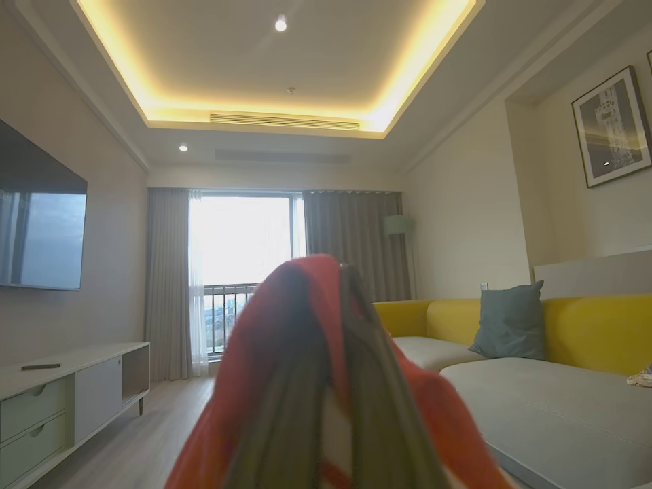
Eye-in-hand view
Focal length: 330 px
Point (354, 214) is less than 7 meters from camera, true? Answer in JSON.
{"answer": true}

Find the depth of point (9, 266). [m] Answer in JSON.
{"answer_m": 1.46}

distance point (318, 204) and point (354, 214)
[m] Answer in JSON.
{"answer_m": 0.43}

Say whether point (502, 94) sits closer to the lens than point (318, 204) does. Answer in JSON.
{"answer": true}

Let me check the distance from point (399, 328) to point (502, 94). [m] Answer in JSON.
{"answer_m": 1.99}

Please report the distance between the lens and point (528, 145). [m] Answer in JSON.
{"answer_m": 2.26}

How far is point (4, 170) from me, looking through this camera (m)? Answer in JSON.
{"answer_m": 1.44}

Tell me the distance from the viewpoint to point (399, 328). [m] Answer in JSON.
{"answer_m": 2.83}

